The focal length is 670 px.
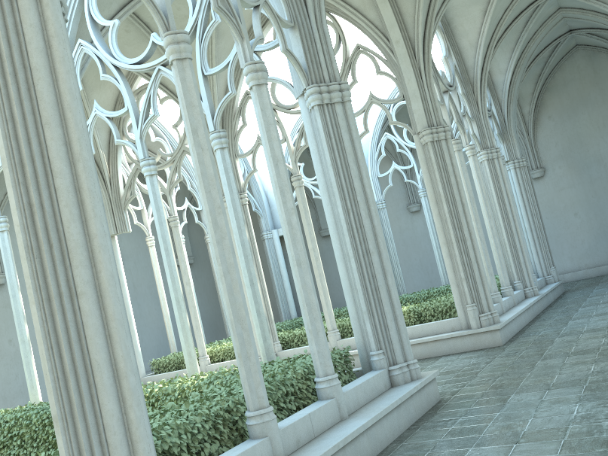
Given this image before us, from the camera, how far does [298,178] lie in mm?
13735

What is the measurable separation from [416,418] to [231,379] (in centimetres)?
216

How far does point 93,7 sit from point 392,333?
6.56m

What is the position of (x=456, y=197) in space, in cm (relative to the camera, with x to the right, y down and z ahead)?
(276, -55, 1216)

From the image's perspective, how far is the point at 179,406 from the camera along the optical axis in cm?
613

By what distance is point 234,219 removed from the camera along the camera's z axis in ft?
29.4

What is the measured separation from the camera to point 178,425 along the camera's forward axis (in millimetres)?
5115

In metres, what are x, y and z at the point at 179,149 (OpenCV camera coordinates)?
(-2.82, -1.79, 15.18)

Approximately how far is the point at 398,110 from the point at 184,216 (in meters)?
8.34

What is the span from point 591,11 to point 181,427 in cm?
1764

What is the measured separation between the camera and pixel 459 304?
12.2 m

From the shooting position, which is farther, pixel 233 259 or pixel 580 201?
pixel 580 201

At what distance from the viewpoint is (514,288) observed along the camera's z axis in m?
16.1

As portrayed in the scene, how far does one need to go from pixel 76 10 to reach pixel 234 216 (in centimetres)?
423

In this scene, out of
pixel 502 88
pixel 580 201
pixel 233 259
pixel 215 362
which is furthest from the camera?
pixel 580 201

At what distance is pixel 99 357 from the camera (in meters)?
3.87

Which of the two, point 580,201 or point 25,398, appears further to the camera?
point 580,201

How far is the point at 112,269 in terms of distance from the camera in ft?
13.1

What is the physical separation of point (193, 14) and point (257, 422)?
19.8 ft

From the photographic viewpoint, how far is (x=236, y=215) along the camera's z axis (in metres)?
8.98

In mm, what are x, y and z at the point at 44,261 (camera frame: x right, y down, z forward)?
(-1514, 195, 3870)

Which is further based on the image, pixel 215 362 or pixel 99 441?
pixel 215 362

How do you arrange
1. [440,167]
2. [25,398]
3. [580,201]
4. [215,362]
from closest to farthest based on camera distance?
[440,167] → [215,362] → [25,398] → [580,201]
